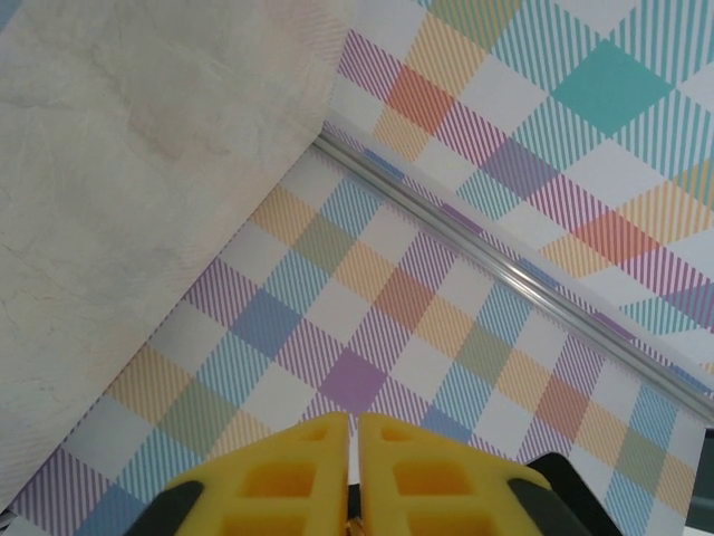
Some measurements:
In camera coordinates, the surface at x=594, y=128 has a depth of 52.2 cm.
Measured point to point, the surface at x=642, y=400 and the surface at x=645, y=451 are 9.4 cm apart.
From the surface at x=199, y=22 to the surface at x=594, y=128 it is 45.9 cm.
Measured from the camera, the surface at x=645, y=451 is 81.7 cm away.
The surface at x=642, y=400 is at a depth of 84.7 cm.
